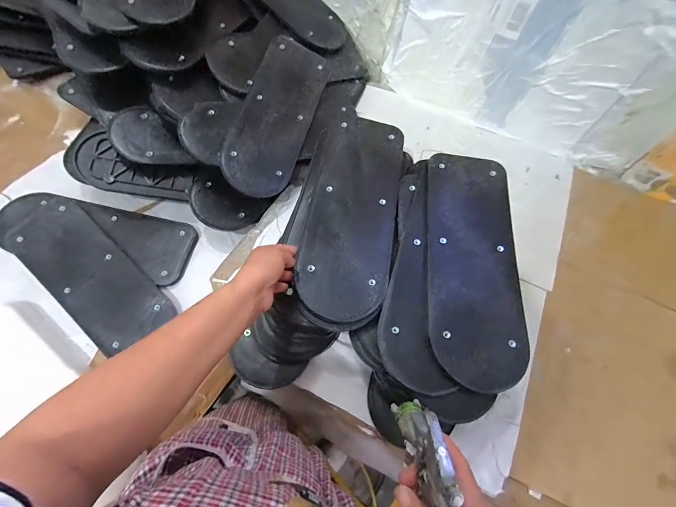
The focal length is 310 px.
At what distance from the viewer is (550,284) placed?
25.82 inches

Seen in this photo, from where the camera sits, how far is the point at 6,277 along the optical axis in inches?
24.81

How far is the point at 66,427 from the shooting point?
0.786 ft

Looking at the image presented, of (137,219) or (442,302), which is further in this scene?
(137,219)

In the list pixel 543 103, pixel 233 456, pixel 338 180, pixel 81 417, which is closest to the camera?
pixel 81 417

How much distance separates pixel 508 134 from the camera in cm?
80.6

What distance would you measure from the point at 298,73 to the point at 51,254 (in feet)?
2.18

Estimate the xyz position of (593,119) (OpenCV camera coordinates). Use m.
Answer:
(0.579, -0.303, 0.707)

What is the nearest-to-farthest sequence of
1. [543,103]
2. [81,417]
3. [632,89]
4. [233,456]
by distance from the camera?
[81,417] < [233,456] < [632,89] < [543,103]

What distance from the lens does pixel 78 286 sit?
2.093ft

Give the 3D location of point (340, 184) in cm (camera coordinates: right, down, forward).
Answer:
(0.5, -12.8, 57.5)

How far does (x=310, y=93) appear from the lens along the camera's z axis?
0.74 meters

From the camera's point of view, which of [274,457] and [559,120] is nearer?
[274,457]

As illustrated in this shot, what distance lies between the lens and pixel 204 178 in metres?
0.71

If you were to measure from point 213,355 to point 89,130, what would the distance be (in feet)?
2.29

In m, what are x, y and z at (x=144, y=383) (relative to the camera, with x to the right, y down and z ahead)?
(-0.173, 0.117, 0.279)

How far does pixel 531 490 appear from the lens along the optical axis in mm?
515

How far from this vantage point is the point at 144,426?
27.5cm

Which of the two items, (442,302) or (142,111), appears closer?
(442,302)

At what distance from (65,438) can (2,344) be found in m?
0.59

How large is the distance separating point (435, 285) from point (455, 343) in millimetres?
91

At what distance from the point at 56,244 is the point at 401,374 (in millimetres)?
741

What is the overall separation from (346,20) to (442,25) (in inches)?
10.75
